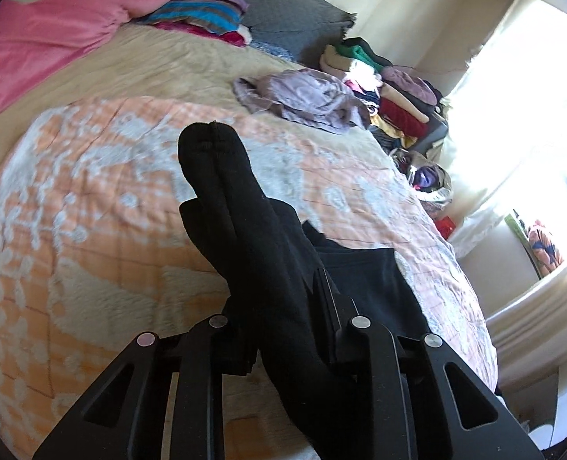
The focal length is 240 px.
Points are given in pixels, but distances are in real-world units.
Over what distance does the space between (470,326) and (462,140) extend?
1692mm

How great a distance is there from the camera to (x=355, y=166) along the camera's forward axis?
59.6 centimetres

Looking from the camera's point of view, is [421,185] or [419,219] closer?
[419,219]

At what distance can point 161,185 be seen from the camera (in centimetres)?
27.1

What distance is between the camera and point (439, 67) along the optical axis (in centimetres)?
151.1

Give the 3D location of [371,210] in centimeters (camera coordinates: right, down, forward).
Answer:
(18.4, -3.9, 48.0)

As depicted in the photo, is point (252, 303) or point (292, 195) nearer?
point (252, 303)

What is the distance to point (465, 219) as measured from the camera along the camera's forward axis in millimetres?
1279

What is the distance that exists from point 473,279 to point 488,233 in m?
0.340

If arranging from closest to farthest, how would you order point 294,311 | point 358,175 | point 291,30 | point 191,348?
1. point 191,348
2. point 294,311
3. point 358,175
4. point 291,30

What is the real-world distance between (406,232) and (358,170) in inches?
8.09

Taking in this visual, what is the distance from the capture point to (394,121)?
1498 mm

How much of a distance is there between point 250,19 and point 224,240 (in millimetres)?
1864

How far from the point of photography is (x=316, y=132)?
642 millimetres

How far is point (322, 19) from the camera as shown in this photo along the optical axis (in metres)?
1.292

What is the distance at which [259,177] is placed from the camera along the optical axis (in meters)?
0.373

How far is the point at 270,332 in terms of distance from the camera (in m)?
0.084

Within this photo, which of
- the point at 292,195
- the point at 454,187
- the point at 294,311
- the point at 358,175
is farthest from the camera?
the point at 454,187

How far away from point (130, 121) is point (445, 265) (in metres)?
0.745

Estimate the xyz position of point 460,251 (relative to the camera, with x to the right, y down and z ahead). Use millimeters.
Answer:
(1245, 165, 1353)

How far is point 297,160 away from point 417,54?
254.7cm

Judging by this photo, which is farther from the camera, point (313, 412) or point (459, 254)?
point (459, 254)

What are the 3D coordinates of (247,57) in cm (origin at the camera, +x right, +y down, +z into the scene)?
(-18.3, -84.6, 95.0)
